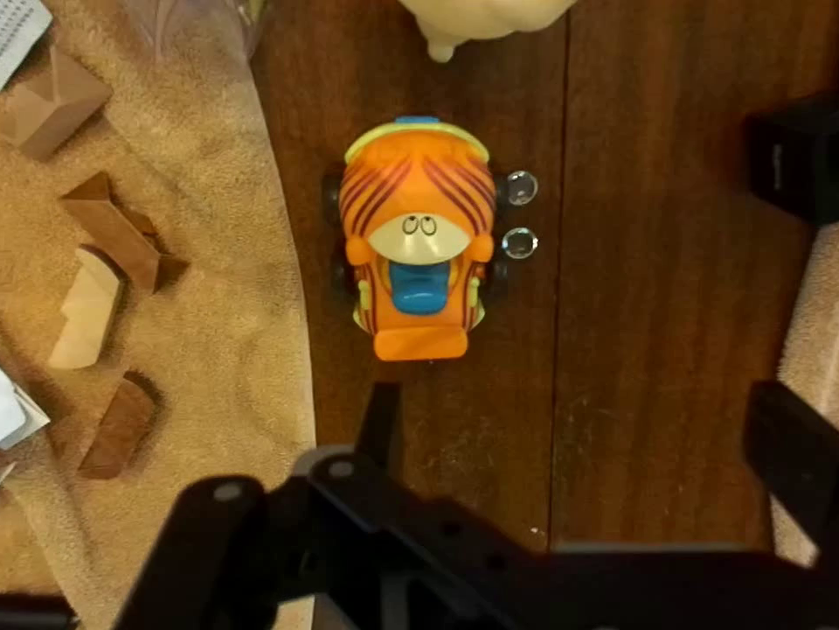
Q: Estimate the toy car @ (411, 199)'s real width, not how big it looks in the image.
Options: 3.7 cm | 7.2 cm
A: 7.2 cm
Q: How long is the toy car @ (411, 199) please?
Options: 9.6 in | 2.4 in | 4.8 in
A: 4.8 in
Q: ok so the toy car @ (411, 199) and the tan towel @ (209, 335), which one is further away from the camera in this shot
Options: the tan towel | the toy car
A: the tan towel
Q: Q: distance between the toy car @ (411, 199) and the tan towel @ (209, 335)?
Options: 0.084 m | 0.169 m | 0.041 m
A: 0.169 m
